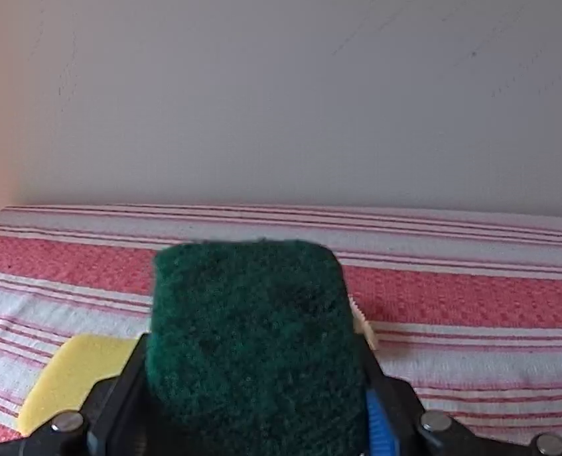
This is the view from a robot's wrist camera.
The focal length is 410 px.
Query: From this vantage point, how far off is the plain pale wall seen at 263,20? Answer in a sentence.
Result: By my estimate, the plain pale wall seen at 263,20 is 28.7 cm from the camera.
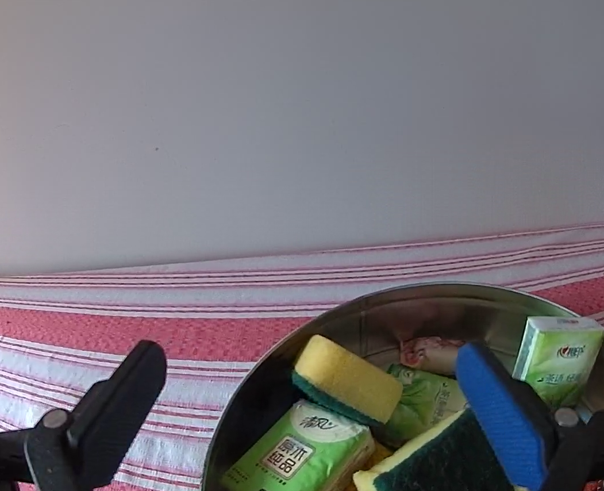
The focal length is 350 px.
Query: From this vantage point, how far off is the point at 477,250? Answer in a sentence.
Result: By my estimate, the point at 477,250 is 37.9 cm from the camera.
